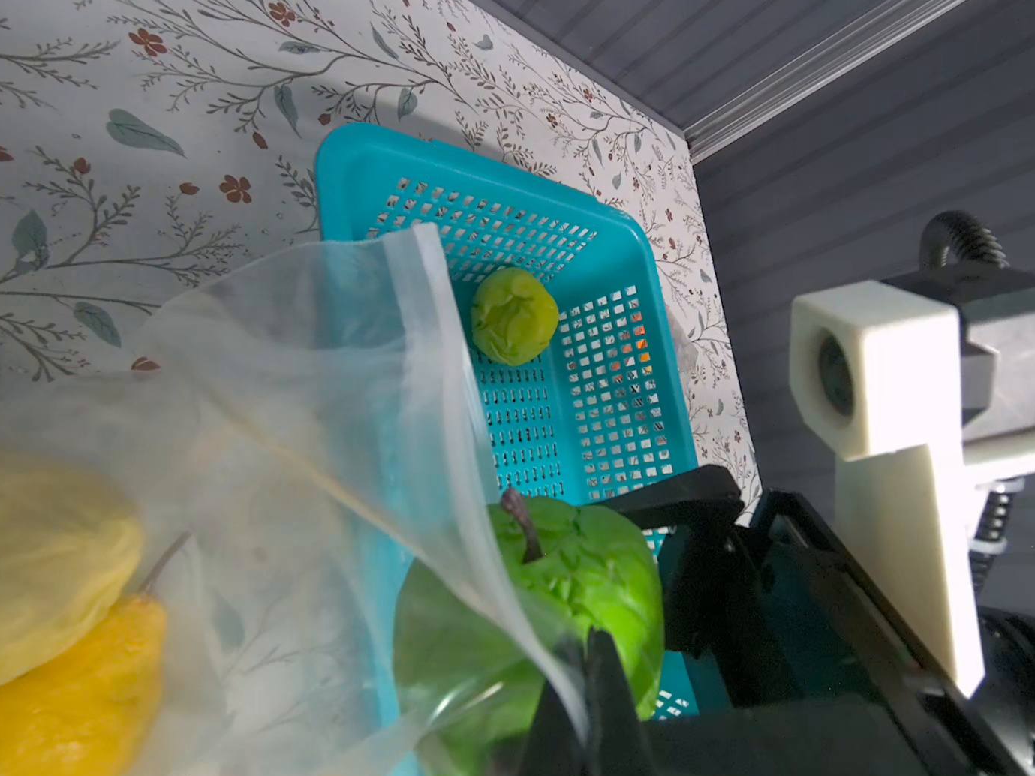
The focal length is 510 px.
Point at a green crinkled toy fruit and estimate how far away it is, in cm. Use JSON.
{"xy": [513, 308], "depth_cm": 35.5}
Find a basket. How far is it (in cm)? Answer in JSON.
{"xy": [588, 423], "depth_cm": 43.7}
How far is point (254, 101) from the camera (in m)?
0.311
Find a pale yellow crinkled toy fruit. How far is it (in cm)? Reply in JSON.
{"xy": [3, 542], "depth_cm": 15.8}
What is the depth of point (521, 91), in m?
0.505
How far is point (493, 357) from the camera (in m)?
0.368
